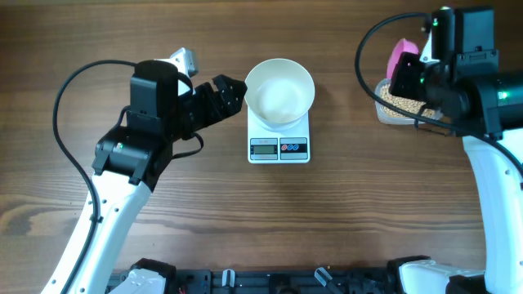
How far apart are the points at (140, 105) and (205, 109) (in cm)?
13.1
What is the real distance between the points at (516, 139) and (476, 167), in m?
0.05
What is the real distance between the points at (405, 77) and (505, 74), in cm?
17.2
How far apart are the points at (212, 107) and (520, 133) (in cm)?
40.7
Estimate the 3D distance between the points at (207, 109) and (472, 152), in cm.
37.7
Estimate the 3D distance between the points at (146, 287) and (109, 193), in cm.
24.6
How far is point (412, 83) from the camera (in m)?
0.55
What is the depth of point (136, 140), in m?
0.48
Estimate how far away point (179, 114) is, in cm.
56.0
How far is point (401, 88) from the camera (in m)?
0.56
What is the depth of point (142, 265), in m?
0.68
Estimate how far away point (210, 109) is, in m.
0.60
